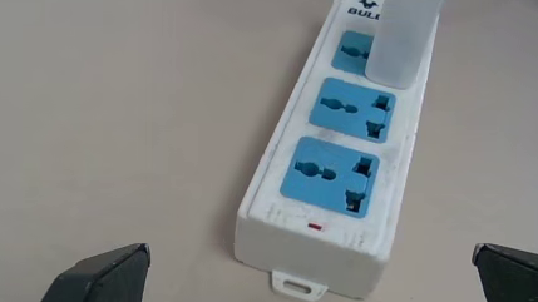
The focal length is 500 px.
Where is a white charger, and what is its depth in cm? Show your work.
Position in the image: (410, 23)
Edge pixels: (382, 11), (435, 26)
Apparent size = √((435 − 382)² + (26 − 11)²) = 55 px
Actual size ≈ 2.3 cm
Distance from the camera = focal length × actual size ÷ apparent size = 500 × 2.3 ÷ 55 = 20.9 cm
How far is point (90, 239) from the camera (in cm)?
21.2
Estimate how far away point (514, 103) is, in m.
0.290
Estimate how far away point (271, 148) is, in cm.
20.4
